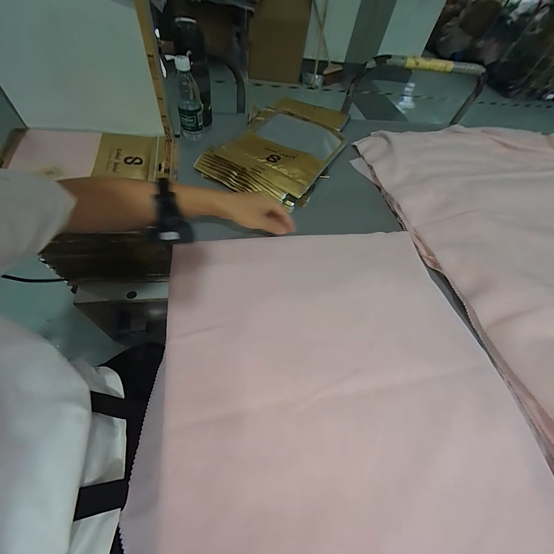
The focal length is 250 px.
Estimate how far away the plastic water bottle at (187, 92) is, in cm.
64.2
